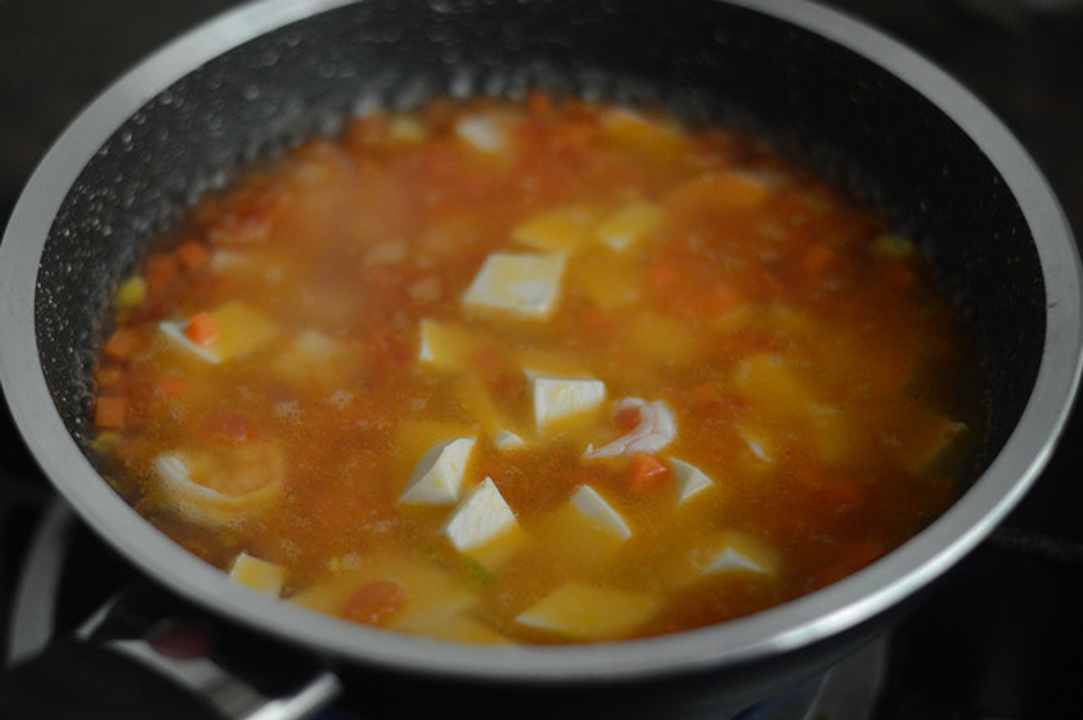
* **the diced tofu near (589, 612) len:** 3.0 centimetres.
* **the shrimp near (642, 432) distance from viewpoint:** 42.1 centimetres.
